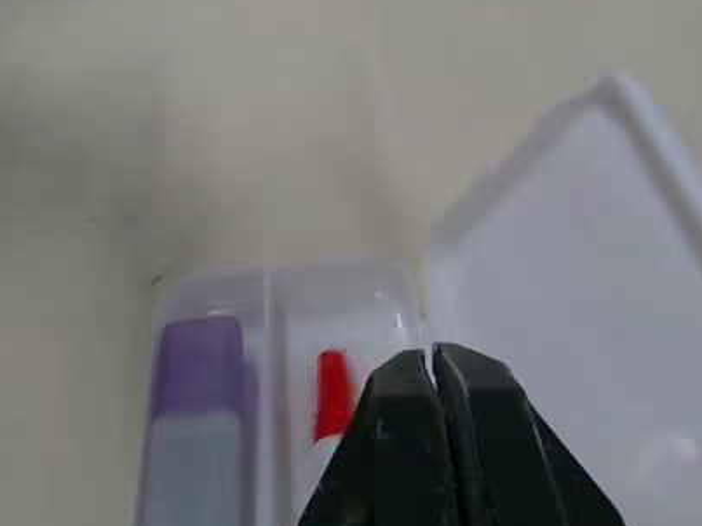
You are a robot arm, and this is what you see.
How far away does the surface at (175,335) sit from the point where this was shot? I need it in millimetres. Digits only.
217
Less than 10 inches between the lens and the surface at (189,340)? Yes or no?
Yes
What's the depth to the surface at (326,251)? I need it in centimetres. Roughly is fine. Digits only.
26
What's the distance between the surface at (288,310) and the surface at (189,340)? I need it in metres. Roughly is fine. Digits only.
0.04
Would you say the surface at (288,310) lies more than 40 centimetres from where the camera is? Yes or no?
No
